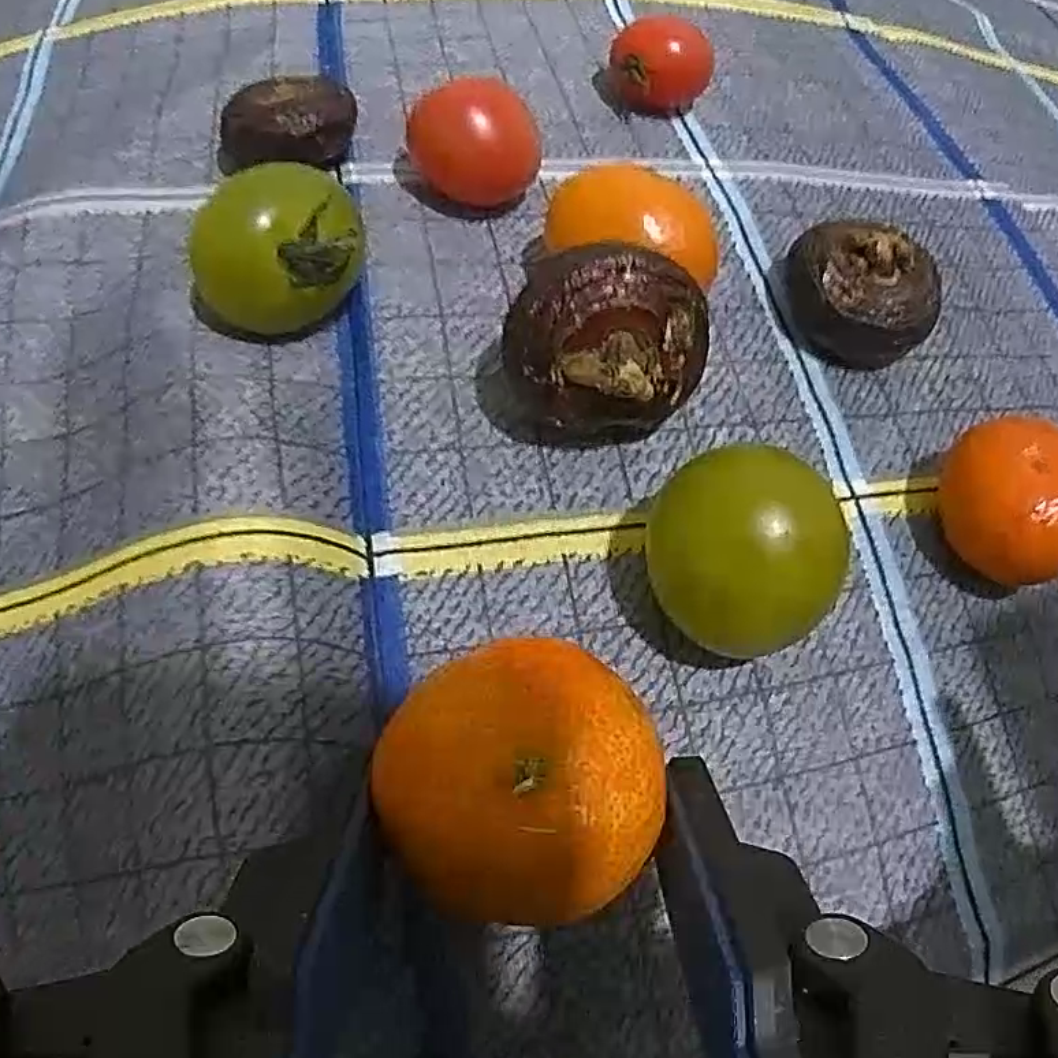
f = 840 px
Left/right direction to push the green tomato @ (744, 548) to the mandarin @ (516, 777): left.
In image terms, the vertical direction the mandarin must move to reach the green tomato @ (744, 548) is up.
